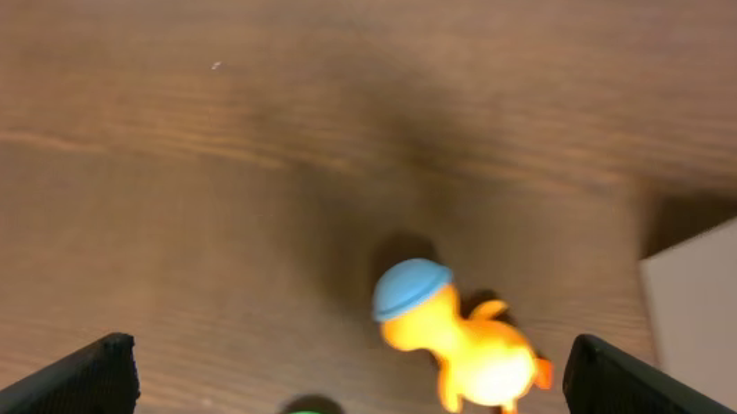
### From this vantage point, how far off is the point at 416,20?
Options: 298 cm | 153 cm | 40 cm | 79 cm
40 cm

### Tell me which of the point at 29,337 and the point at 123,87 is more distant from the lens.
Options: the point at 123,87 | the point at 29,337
the point at 123,87

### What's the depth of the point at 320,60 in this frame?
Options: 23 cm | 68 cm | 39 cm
39 cm

